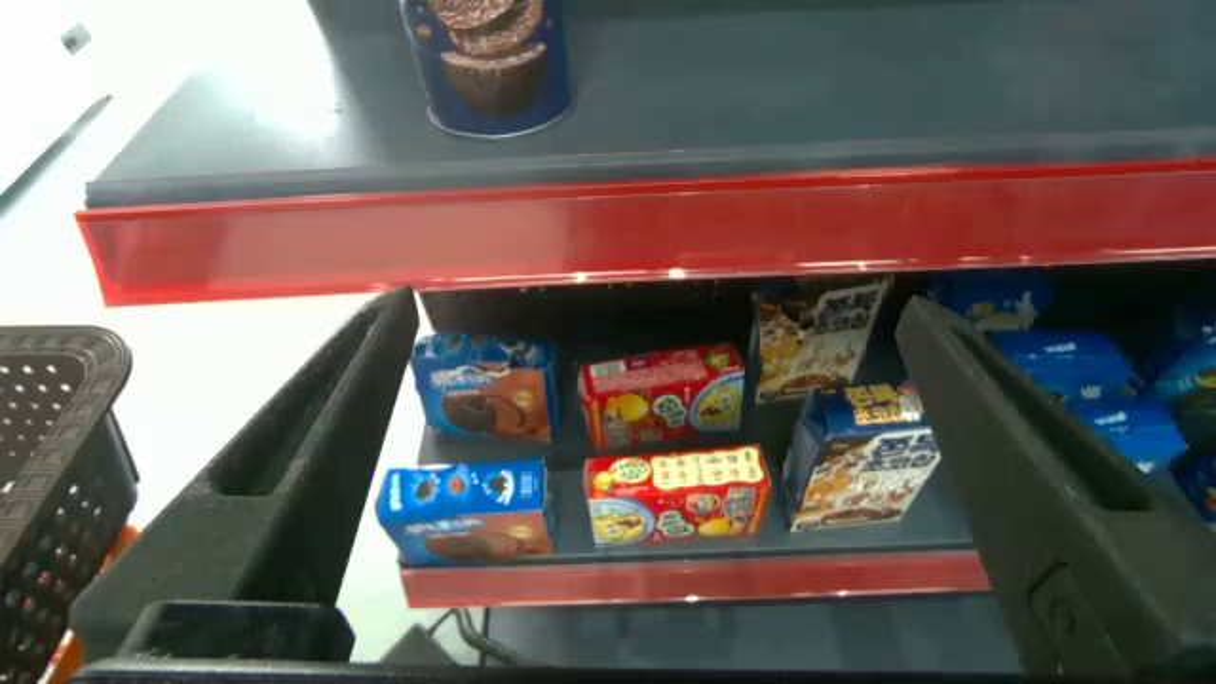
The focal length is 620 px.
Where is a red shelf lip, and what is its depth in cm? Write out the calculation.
Pixel: (905, 217)
Edges: (646, 181), (650, 280)
Span in pixels = sqrt((650 - 646)**2 + (280 - 181)**2) = 99 px
Actual span ~ 4.1 cm
Depth = focal length * actual span / span in pixels = 620 * 4.1 / 99 = 25.7 cm
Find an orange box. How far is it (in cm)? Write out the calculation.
Pixel: (665, 496)
Edges: (589, 502), (770, 488)
Span in pixels = sqrt((770 - 589)**2 + (502 - 488)**2) = 182 px
Actual span ~ 15.0 cm
Depth = focal length * actual span / span in pixels = 620 * 15.0 / 182 = 51.1 cm
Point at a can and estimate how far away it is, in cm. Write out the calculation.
Pixel: (487, 40)
Edges: (418, 69), (567, 69)
Span in pixels = 567 - 418 = 149 px
Actual span ~ 6.0 cm
Depth = focal length * actual span / span in pixels = 620 * 6.0 / 149 = 25.0 cm
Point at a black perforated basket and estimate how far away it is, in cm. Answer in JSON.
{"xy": [65, 363], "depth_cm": 27.4}
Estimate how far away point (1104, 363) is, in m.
0.53
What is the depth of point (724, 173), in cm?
24.5
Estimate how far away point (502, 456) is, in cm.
62.0
